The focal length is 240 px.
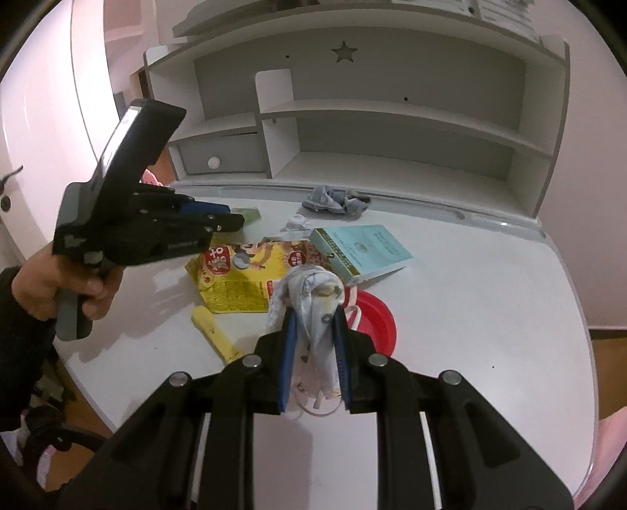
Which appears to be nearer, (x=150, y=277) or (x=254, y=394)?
(x=254, y=394)

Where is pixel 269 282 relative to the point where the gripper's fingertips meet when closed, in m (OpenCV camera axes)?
(-0.041, -0.014, 0.078)

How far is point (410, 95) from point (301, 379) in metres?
0.467

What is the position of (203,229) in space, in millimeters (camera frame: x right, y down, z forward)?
(-83, -21, 166)

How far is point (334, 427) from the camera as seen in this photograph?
0.139 metres

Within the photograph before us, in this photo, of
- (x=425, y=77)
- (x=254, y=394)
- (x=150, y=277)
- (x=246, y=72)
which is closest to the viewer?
(x=254, y=394)

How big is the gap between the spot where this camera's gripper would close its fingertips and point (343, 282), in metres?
0.060

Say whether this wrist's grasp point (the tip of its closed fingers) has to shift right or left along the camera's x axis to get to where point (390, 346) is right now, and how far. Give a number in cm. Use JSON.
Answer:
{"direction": "right", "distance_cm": 5.9}

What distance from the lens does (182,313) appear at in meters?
0.219

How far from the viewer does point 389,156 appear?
445 mm

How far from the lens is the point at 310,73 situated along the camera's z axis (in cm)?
37.2

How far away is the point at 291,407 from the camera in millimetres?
152

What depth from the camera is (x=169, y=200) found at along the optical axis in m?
0.198

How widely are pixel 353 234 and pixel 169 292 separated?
0.215 meters

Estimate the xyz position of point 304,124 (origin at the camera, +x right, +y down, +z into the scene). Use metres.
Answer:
(-0.021, -0.277, 0.452)

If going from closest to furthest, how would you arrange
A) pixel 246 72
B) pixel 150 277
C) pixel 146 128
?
pixel 146 128 → pixel 150 277 → pixel 246 72

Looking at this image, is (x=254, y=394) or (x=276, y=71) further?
(x=276, y=71)

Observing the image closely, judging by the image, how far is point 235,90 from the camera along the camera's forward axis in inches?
16.82

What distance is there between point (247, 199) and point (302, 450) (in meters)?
0.345

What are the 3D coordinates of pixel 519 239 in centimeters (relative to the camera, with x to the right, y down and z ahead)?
(29.3, -2.4, 25.2)

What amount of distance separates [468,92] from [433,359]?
44.7cm

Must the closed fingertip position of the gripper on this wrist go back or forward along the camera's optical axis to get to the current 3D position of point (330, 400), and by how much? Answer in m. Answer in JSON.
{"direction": "forward", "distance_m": 0.025}

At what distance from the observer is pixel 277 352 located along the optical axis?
8.2cm

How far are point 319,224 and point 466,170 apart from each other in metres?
0.349

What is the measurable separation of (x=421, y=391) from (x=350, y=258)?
13.7 cm

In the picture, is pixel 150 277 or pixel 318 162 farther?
pixel 318 162

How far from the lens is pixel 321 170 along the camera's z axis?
418 mm
